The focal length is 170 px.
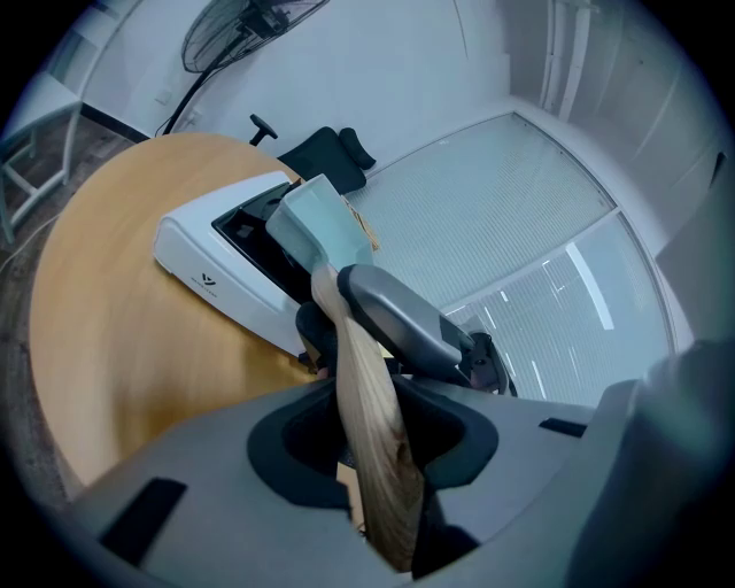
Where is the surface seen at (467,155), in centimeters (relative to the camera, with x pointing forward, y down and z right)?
(85.4, -88.4, 63.8)

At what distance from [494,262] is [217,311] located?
96.1cm

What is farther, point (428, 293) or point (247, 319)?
point (428, 293)

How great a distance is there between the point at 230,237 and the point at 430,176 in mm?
1166

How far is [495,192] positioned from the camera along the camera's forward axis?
75.7 centimetres

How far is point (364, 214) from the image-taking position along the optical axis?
105.9 cm

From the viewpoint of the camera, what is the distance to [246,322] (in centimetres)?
15.7

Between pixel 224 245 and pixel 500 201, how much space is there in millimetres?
1131

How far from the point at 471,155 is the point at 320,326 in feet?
4.45

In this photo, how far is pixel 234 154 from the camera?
25.9 cm

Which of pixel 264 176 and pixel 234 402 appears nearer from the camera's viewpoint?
pixel 234 402

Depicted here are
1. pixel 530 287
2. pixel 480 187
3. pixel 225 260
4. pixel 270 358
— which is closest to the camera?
pixel 225 260

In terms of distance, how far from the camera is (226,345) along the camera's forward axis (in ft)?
0.49

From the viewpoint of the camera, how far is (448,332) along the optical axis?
0.293ft

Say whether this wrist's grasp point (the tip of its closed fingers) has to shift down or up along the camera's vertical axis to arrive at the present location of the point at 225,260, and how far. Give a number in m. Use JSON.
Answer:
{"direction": "up", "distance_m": 0.080}

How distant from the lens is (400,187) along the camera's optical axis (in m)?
1.00

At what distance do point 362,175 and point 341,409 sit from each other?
1305 millimetres

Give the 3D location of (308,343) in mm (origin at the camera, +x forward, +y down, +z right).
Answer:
(103, 33, -38)

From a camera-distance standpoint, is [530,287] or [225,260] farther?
[530,287]

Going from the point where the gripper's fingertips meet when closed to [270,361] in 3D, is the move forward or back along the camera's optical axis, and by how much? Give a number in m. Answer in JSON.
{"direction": "forward", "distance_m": 0.080}

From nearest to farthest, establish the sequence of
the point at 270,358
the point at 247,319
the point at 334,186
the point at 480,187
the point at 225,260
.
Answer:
the point at 225,260 → the point at 247,319 → the point at 270,358 → the point at 480,187 → the point at 334,186

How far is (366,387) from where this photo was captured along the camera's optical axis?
73mm

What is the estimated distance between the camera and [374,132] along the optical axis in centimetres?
95.2

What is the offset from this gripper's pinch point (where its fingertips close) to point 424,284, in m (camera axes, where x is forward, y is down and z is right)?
(0.722, -0.094, 0.265)

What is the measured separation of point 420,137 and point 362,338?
149.6 centimetres

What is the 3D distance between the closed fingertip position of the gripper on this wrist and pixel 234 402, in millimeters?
153

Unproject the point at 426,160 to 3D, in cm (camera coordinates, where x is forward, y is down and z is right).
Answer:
(96.2, -88.5, 38.5)
